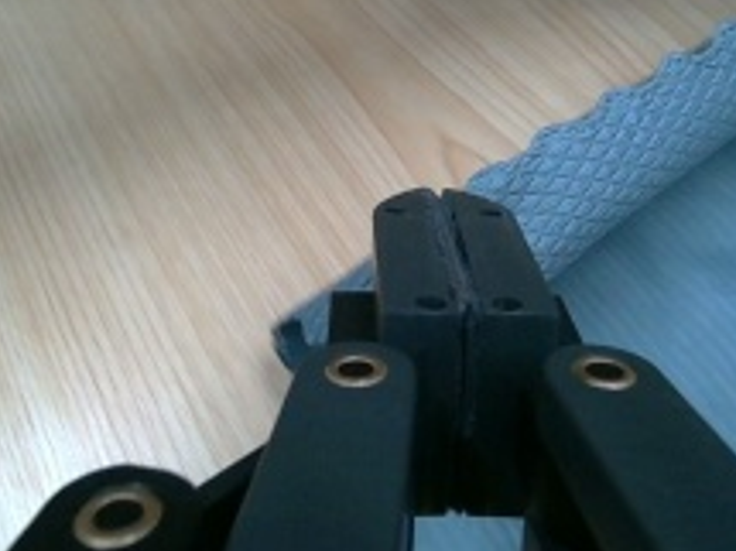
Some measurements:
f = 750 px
Which is farther out, the surface at (299, 25) or the surface at (179, 275)?
Answer:
the surface at (299, 25)
Which is farther out, the surface at (412, 73) or the surface at (142, 268)?
Answer:
the surface at (412, 73)
Which is farther out, the surface at (720, 460) or the surface at (676, 313)?
Answer:
the surface at (676, 313)
How far is the surface at (210, 282) from me, looking through this camera?
Answer:
0.161 metres
Let me check the distance from the surface at (210, 282) to the surface at (299, 25).
Answer:
0.086 metres
